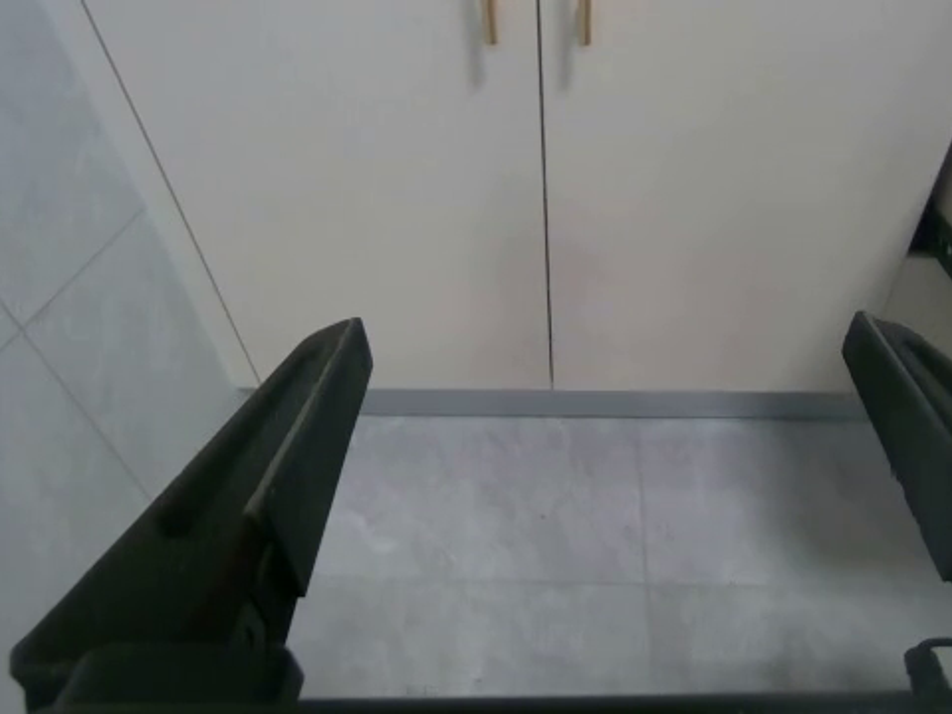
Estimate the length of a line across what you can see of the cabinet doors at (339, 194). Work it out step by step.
Physical size: about 40.7 cm
Opposite edges: (171, 194), (542, 194)
Apparent size = 542 - 171 = 371 px
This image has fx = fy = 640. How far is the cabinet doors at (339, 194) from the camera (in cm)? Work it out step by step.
Distance = focal length * physical size / apparent size = 640 * 40.7 / 371 = 70.2 cm
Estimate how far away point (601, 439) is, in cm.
100.0
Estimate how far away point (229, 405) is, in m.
0.879
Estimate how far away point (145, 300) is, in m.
0.706
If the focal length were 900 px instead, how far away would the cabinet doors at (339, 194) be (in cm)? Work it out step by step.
Distance = focal length * physical size / apparent size = 900 * 40.7 / 371 = 98.7 cm
